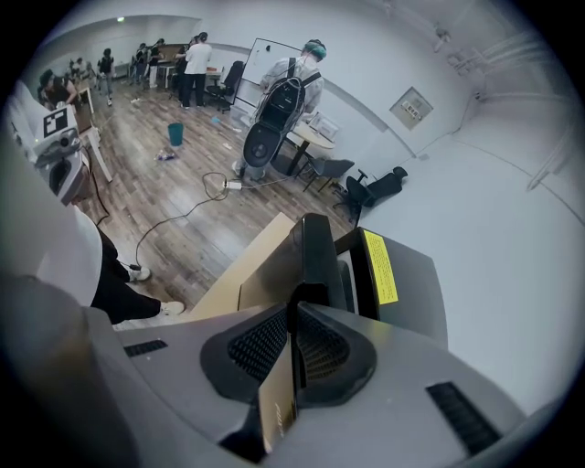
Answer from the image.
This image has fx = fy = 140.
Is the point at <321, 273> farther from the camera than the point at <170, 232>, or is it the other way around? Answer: the point at <170, 232>
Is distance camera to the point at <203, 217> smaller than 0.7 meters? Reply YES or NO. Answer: NO
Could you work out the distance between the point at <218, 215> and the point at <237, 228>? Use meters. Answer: 0.25 meters
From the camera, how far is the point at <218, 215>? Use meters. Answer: 1.33 meters
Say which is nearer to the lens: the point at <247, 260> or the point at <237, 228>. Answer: the point at <247, 260>
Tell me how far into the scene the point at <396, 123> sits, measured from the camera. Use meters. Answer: 1.50 meters
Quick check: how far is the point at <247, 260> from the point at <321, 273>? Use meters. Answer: 0.50 meters
